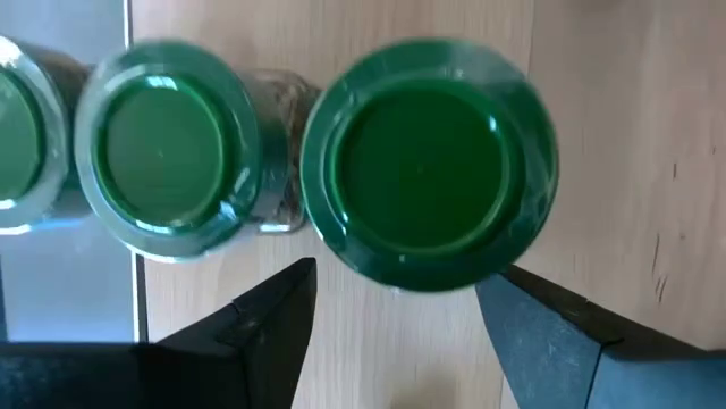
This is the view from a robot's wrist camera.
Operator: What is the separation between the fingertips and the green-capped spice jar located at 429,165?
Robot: 5.5 cm
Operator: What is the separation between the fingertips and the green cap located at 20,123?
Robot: 9.6 cm
